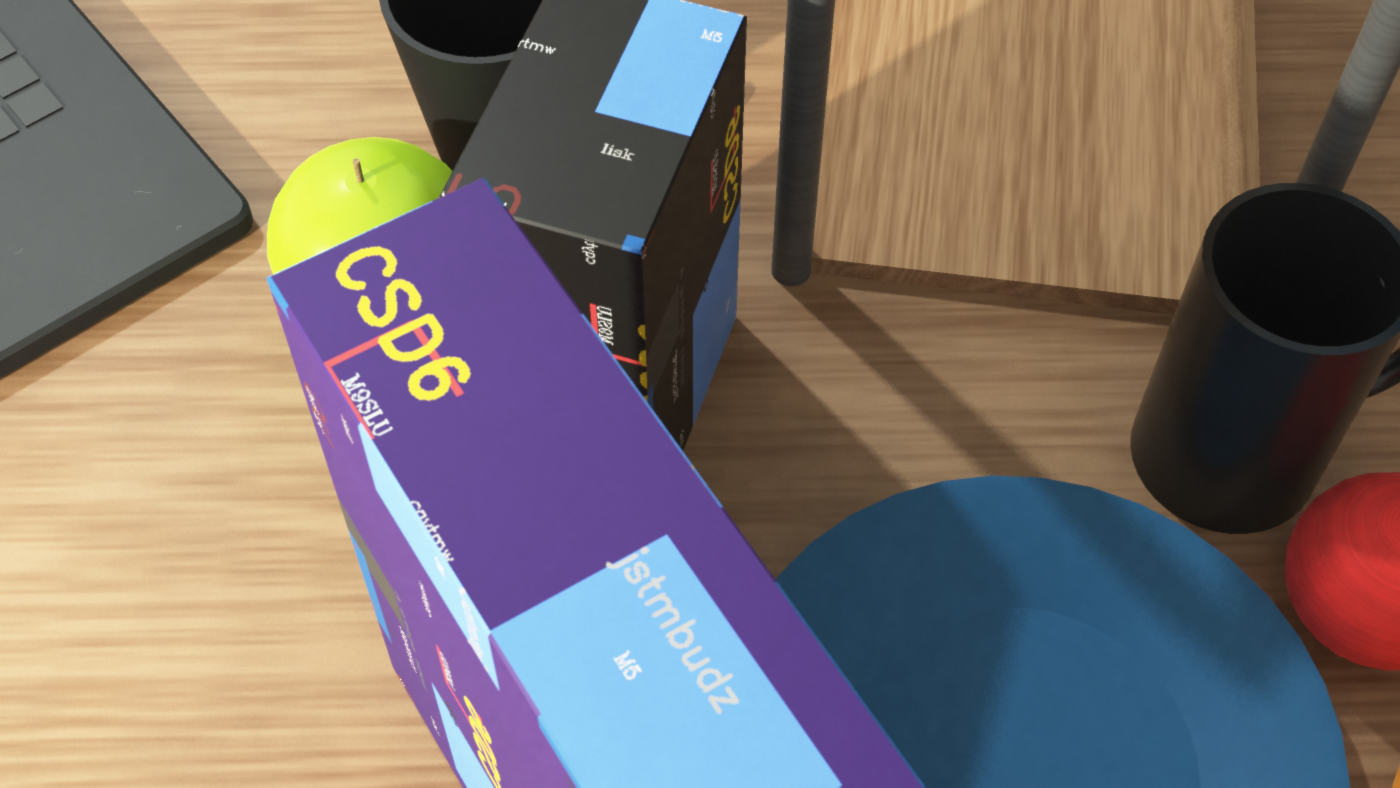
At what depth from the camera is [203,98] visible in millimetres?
735

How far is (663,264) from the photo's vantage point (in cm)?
52.9

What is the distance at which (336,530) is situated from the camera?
628mm

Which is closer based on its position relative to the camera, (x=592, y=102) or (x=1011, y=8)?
(x=592, y=102)

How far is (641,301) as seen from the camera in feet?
1.697

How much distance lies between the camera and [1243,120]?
719 millimetres

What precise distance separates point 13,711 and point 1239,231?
0.422 m

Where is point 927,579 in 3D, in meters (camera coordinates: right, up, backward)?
(0.075, -0.061, -0.608)

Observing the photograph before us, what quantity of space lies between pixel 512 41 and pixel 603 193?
227 millimetres

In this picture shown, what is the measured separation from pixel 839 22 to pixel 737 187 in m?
0.167

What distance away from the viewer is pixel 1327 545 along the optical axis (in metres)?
0.572

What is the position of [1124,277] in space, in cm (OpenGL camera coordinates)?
(15.6, 4.3, -67.7)

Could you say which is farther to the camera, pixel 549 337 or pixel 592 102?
pixel 592 102

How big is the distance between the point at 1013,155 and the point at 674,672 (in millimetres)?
393

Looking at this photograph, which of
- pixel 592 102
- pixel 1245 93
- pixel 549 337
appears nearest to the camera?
pixel 549 337

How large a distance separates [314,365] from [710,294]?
0.715 feet

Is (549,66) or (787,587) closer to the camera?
(549,66)

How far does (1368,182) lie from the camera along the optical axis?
28.11 inches

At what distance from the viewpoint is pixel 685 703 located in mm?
364

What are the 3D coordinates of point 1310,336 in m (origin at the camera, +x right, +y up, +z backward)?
(0.207, 0.019, -0.621)

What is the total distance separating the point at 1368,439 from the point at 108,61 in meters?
0.501

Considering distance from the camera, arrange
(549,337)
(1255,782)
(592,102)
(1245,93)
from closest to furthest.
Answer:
(549,337), (592,102), (1255,782), (1245,93)

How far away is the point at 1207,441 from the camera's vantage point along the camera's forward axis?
592mm
